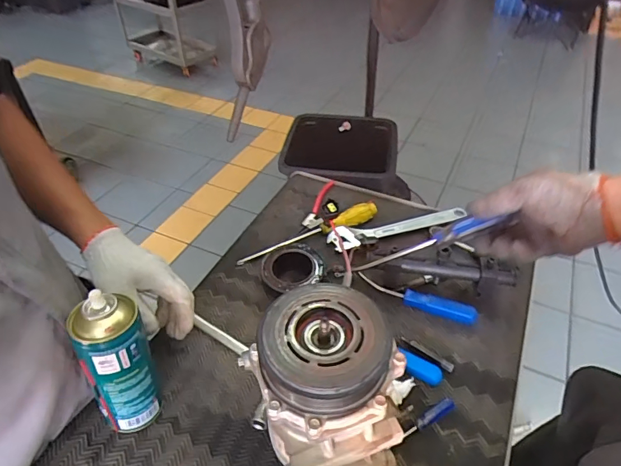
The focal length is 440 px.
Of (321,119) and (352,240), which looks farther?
(321,119)

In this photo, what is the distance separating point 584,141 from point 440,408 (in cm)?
246.7

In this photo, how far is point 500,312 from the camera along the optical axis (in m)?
0.611

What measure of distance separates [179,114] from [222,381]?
2.301m

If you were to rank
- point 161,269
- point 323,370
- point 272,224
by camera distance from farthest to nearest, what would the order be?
point 272,224
point 161,269
point 323,370

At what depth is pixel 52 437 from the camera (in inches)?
18.76

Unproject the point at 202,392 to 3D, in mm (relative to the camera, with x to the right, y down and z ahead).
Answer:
(-130, 193, 533)

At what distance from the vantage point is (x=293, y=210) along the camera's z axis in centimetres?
78.2

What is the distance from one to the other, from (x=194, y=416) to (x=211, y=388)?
4.0cm

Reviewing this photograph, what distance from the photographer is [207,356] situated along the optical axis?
572mm

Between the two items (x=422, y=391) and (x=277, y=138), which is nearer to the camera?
(x=422, y=391)

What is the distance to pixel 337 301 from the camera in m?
0.394

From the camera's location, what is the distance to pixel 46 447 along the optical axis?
0.475 meters

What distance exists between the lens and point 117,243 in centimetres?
52.0

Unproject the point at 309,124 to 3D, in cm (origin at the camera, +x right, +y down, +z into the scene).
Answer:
(-0.3, -40.7, 165.2)

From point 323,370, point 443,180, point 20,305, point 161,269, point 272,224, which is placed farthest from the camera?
point 443,180

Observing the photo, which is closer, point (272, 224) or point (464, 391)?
point (464, 391)

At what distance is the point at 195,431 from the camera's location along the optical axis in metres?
0.494

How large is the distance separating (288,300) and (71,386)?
0.883ft

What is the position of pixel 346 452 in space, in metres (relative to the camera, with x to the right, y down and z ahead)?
(0.030, 0.188, 0.376)

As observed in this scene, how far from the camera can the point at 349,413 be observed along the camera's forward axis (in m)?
0.361

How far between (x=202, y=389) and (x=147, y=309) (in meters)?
0.118

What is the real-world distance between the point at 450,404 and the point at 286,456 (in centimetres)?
20.1
